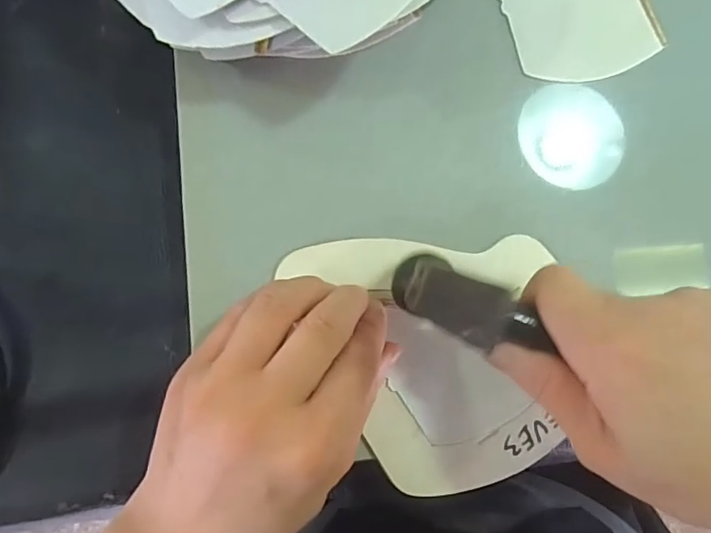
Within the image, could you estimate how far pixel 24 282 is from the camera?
0.262 m

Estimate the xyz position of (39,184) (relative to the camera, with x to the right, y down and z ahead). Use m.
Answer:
(-0.152, -0.040, 0.268)

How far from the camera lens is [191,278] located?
244 millimetres

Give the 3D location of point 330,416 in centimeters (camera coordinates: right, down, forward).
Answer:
(-0.7, 5.3, 18.4)

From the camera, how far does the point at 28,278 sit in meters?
0.263

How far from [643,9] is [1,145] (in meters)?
0.334

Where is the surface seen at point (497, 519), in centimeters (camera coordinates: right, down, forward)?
(8.5, 14.9, 29.5)

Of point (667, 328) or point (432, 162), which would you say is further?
point (432, 162)

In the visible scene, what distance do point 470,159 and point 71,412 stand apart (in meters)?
0.228

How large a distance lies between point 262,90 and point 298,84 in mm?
17

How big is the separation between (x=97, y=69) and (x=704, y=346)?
0.969ft

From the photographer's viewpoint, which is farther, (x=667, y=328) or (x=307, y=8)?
(x=307, y=8)

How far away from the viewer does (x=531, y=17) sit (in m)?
0.254

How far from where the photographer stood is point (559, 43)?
0.834 feet

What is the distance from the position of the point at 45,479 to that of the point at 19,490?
1.1cm

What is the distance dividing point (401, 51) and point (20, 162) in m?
0.193

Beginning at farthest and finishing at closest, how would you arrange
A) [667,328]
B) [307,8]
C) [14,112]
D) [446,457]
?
[14,112] → [446,457] → [307,8] → [667,328]

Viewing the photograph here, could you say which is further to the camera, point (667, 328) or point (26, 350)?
point (26, 350)

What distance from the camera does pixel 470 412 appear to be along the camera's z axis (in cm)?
24.2

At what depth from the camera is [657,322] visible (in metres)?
0.163

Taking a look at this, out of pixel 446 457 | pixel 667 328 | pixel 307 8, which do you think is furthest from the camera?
pixel 446 457

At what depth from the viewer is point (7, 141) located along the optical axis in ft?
0.870

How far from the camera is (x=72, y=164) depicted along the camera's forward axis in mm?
269
